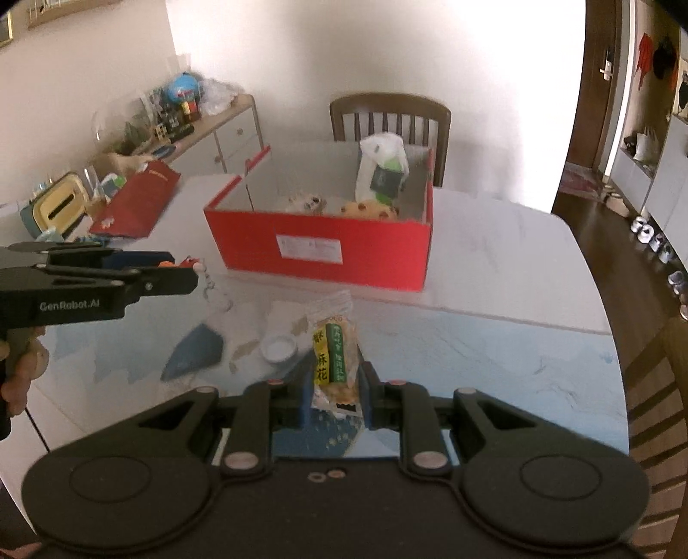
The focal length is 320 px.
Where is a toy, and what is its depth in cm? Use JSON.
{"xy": [371, 208], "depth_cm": 39.3}
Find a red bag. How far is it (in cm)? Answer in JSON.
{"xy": [132, 214], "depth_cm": 55.8}
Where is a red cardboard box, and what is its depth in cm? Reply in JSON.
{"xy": [256, 235], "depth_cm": 38.0}
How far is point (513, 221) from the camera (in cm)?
47.6
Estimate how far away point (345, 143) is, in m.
0.471
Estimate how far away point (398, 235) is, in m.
0.327
